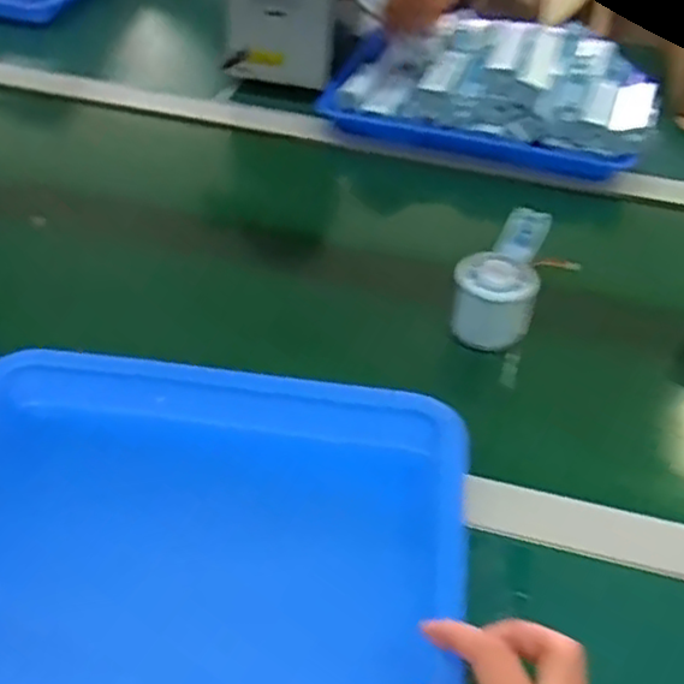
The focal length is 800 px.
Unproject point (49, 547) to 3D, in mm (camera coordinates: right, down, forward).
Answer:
(-195, 137, 528)

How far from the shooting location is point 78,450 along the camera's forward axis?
1.748ft

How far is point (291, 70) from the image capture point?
93.5 centimetres

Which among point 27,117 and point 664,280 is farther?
point 27,117

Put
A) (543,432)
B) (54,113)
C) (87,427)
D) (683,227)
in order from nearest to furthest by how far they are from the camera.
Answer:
1. (87,427)
2. (683,227)
3. (543,432)
4. (54,113)

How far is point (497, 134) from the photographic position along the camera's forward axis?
851 mm

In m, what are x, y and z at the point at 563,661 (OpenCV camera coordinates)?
(0.107, 0.155, 0.382)

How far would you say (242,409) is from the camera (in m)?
0.56

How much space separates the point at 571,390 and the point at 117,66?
2.578 feet

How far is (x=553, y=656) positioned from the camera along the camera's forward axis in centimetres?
38.6

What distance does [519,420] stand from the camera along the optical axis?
95.6cm

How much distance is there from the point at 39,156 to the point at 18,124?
0.179 feet

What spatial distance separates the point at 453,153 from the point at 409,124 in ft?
0.19

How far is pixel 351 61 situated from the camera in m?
0.97

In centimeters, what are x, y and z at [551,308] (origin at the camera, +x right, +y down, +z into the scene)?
(23.8, -3.8, 92.3)

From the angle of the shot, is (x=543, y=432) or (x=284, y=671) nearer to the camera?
(x=284, y=671)

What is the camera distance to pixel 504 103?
85.2 cm

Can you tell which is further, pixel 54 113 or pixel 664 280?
pixel 54 113

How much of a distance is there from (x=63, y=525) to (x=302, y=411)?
0.18 m

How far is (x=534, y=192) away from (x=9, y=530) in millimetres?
648

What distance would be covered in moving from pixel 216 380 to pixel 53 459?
12.0cm

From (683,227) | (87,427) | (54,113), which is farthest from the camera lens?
(54,113)

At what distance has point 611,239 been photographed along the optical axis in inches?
34.84
